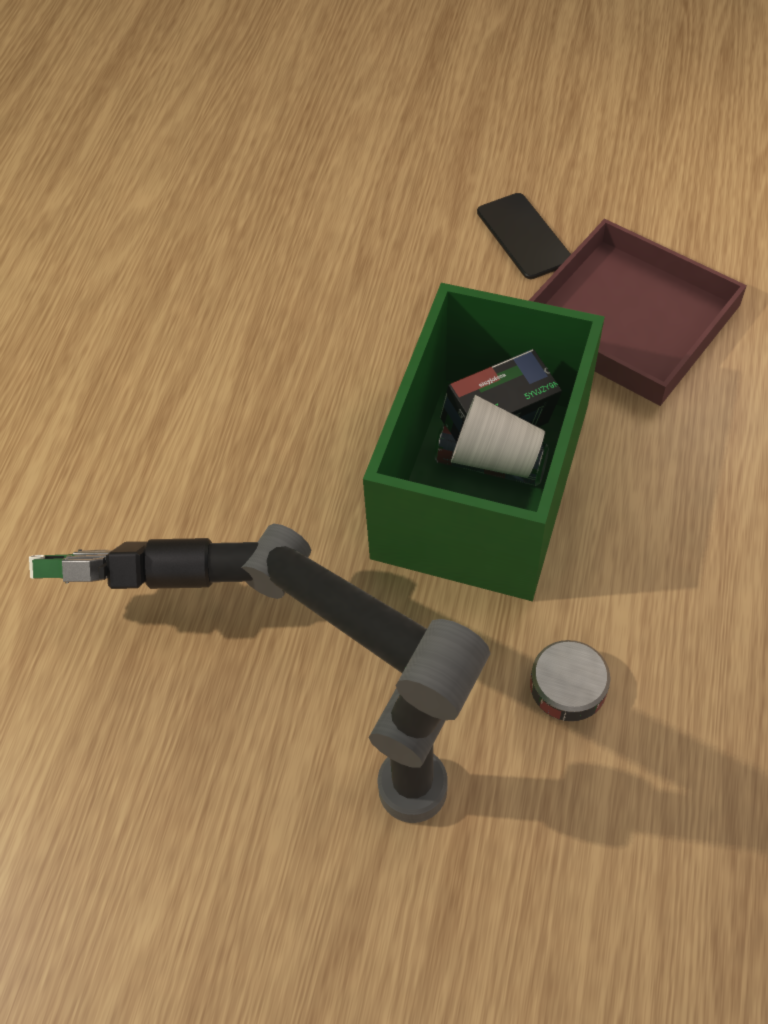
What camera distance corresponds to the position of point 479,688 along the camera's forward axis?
126.2 cm

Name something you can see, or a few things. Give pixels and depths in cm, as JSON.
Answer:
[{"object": "tray", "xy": [643, 306], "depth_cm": 155.7}, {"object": "can", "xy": [569, 680], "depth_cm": 122.5}]

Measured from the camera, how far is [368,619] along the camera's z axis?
99.2cm

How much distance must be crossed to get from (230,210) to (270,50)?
386 millimetres

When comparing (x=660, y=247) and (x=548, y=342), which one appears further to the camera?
(x=660, y=247)

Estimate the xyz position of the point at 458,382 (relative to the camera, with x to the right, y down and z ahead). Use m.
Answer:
(0.088, -0.152, 1.331)

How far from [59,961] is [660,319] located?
108.0 centimetres

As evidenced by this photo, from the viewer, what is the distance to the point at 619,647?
1.283m

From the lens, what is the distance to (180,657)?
1.295m

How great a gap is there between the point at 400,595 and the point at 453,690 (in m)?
0.452

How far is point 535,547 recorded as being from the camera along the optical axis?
4.000 feet

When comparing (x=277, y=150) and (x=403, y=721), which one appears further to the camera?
(x=277, y=150)

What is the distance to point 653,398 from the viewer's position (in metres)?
1.464

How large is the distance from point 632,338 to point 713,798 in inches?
24.95

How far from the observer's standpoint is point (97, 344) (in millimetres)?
1557

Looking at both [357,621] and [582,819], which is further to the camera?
[582,819]

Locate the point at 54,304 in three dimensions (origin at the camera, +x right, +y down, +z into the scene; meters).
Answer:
(-0.466, -0.294, 1.601)

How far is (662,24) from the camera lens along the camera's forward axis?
1902mm
